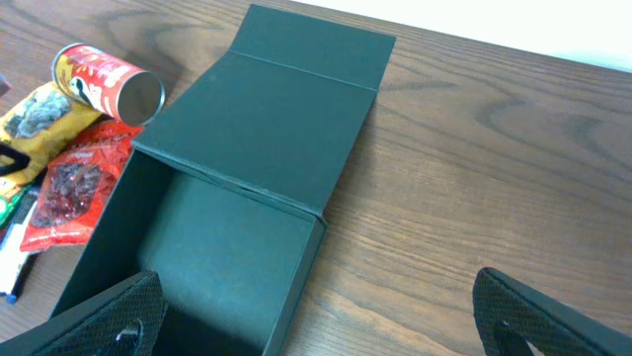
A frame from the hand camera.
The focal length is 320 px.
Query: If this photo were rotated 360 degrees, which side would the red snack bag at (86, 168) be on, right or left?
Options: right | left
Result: left
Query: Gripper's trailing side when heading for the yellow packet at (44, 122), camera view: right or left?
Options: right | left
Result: right
